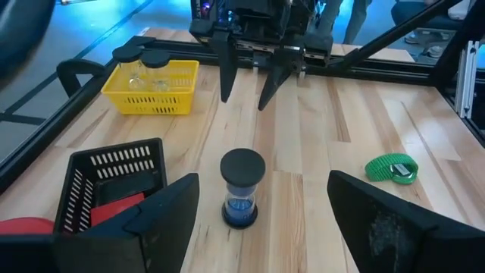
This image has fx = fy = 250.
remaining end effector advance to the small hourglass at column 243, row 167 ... 12.6 centimeters
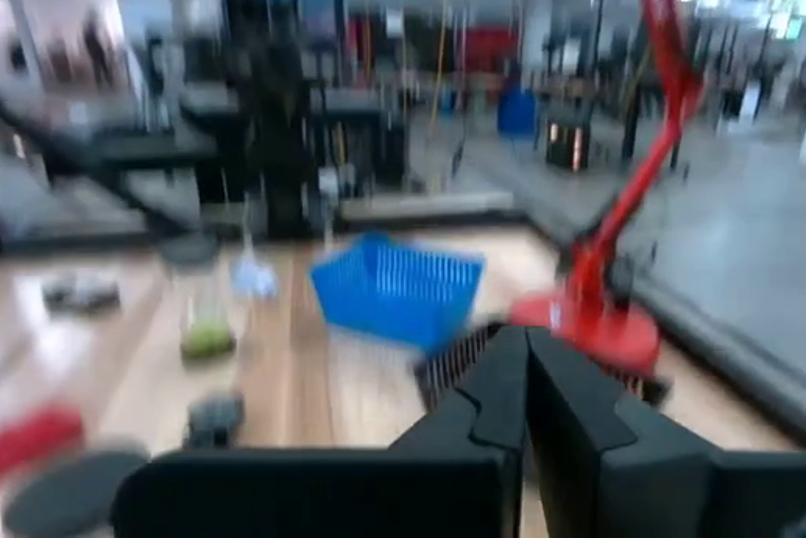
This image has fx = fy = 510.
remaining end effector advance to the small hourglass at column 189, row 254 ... 29.1 centimeters
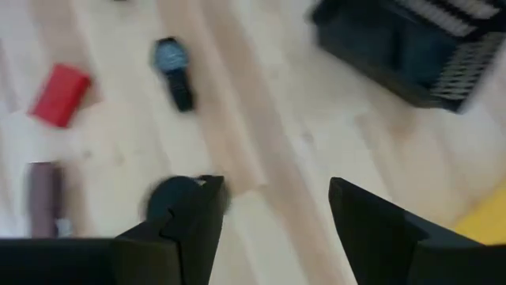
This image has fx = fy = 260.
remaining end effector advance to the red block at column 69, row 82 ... 17.2 centimeters
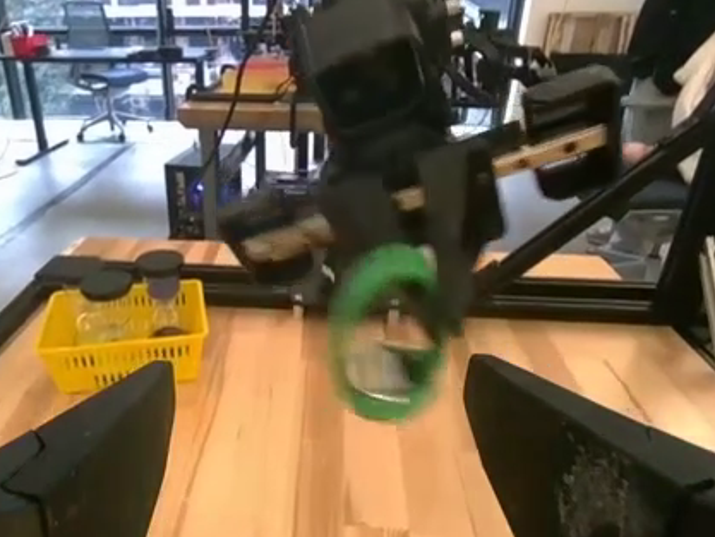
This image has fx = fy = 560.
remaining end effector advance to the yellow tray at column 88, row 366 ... 34.9 centimeters
